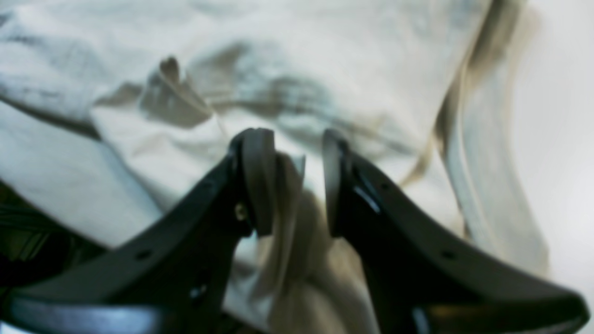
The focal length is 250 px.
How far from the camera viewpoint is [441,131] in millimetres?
134

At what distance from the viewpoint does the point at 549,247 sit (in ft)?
0.37

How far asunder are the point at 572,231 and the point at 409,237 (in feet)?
0.38

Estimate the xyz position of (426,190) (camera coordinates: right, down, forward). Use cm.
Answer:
(6.2, 1.1, 12.3)

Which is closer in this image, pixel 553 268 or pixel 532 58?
pixel 553 268

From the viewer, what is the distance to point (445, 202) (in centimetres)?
12.0

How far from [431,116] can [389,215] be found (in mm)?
88

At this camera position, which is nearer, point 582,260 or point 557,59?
point 582,260

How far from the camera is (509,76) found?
14.0 centimetres

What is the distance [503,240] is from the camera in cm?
11.4

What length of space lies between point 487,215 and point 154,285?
0.13 m

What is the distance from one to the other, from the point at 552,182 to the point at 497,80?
59 millimetres

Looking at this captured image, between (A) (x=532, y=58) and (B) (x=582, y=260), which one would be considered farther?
(A) (x=532, y=58)

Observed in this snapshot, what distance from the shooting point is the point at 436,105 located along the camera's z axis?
132 mm

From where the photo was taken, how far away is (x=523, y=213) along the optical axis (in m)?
0.12

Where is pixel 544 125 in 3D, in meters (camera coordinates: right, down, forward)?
(0.128, -0.022, 0.131)

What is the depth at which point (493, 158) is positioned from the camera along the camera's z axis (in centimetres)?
12.4

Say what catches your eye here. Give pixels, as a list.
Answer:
- t-shirt (325, 61)
